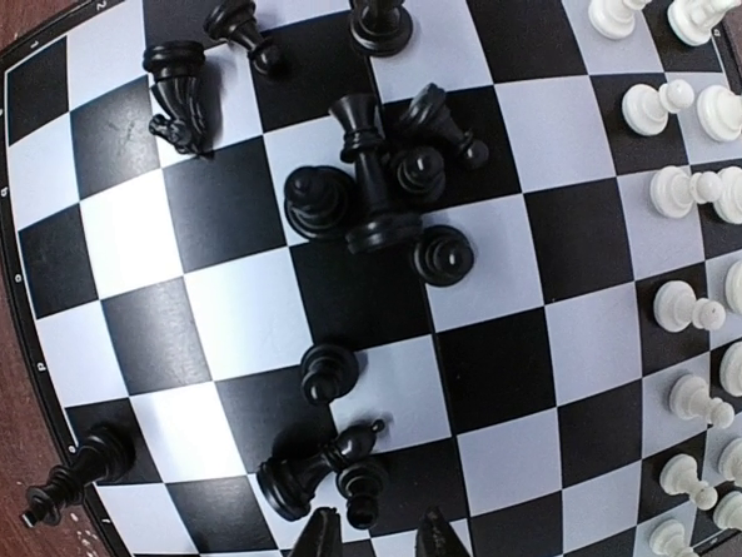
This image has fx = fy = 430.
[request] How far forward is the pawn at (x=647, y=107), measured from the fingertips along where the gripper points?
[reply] Roughly 1.9 in
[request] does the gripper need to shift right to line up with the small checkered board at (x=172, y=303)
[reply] Nope
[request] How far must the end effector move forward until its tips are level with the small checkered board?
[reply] Roughly 1.6 in
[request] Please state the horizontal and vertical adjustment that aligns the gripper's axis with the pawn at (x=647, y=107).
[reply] Right by 3.1 in, then up by 3.9 in
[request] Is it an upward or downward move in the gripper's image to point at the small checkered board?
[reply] Up
